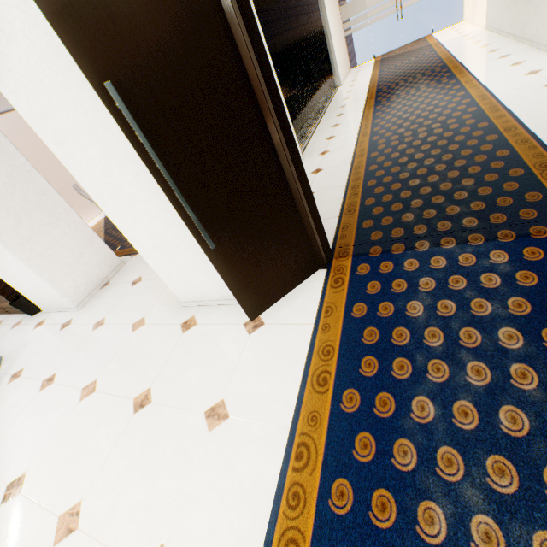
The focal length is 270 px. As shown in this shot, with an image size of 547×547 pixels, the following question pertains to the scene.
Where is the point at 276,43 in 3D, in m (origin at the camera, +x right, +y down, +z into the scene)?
(0.05, -4.06, 4.82)

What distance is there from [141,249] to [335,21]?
35.9ft

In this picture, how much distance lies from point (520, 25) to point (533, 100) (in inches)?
139

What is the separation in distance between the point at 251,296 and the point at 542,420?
5.83ft

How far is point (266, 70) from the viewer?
5.45 feet

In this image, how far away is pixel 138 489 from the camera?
166 centimetres

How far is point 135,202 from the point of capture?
209 cm

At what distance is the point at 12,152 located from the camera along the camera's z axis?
3385mm

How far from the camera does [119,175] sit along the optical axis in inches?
76.9

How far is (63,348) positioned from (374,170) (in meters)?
4.45

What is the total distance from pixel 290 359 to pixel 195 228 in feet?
3.65

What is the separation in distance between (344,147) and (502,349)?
162 inches

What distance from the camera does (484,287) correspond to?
5.78 ft

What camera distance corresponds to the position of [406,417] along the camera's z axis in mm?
1396

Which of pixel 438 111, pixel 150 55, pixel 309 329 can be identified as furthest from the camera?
pixel 438 111

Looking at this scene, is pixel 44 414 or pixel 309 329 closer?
pixel 309 329

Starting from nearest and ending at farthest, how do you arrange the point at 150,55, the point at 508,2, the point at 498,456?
the point at 498,456
the point at 150,55
the point at 508,2

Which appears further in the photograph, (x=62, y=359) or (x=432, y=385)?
(x=62, y=359)

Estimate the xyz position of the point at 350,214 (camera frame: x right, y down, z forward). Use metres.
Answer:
(0.85, -0.65, 3.02)

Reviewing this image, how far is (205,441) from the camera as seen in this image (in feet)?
5.65

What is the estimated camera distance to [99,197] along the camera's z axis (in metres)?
2.16

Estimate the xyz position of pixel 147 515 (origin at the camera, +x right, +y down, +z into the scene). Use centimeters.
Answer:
(-71, 136, 153)

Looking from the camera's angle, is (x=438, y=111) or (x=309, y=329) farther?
(x=438, y=111)
